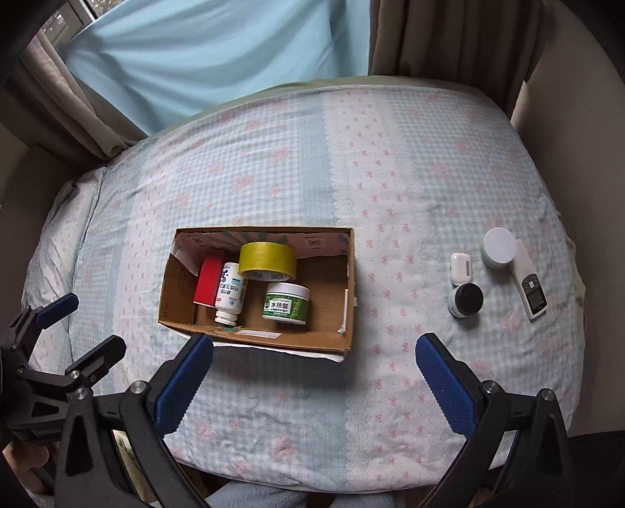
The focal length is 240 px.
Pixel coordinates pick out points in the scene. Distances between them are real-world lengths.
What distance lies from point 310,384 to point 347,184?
37.8 centimetres

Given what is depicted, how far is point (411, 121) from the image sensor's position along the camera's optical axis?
44.4 cm

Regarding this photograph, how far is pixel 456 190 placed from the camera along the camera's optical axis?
1.229ft

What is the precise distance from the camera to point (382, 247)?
0.399 m

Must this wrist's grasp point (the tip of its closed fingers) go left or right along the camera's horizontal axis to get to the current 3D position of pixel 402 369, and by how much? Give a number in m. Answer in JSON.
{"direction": "right", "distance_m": 0.143}

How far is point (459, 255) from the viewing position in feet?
1.142

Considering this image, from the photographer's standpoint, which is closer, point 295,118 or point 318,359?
point 318,359

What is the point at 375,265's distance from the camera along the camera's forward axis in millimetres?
394

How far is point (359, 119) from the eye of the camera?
49.1 cm

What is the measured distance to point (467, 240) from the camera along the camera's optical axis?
13.70 inches

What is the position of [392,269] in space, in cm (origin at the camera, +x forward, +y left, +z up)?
(38.4, -13.5, -1.4)

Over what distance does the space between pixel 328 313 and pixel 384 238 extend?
160mm

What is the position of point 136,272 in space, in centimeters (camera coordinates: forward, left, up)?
(52.7, 47.8, -3.4)

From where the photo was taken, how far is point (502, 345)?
0.281m

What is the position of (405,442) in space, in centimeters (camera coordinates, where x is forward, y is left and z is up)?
(28.8, -15.6, -30.1)

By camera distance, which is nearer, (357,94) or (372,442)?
(372,442)

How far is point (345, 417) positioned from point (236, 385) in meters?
0.212

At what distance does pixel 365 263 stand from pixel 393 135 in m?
0.294

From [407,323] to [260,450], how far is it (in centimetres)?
35.9

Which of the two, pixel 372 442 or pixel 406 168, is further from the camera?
pixel 406 168

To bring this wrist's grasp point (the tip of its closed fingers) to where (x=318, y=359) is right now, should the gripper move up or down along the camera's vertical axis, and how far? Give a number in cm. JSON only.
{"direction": "down", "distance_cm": 13.0}

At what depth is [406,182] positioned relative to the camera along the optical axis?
41.3cm

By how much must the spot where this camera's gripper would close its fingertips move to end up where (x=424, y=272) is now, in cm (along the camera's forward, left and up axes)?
(23.6, -18.5, 1.7)

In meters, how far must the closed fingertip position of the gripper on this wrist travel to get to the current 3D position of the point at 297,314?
0.222

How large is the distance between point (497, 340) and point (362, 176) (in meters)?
0.394
